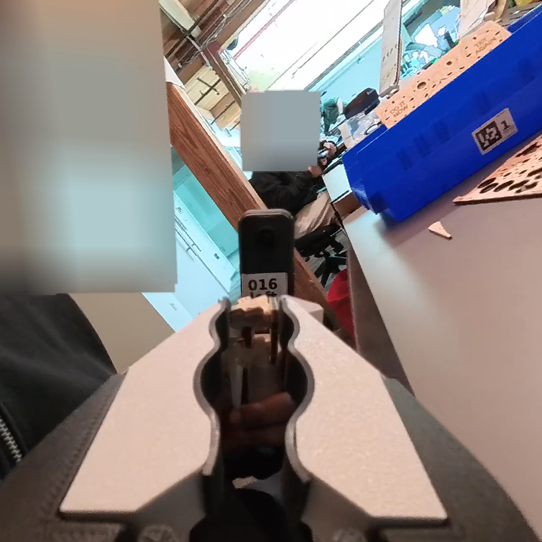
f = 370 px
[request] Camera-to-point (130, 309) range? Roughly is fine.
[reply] Its depth is about 420 centimetres.
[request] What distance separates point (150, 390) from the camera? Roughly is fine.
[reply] Close to 8 centimetres.
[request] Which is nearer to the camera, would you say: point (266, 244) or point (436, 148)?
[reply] point (266, 244)
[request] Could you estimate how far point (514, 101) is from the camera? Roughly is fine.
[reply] It's about 46 centimetres away.
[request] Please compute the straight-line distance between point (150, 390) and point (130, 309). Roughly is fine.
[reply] ~444 centimetres
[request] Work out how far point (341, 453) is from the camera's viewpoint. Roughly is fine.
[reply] Point (341, 453) sits about 7 centimetres away.
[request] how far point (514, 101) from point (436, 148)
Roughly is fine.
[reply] Around 8 centimetres.
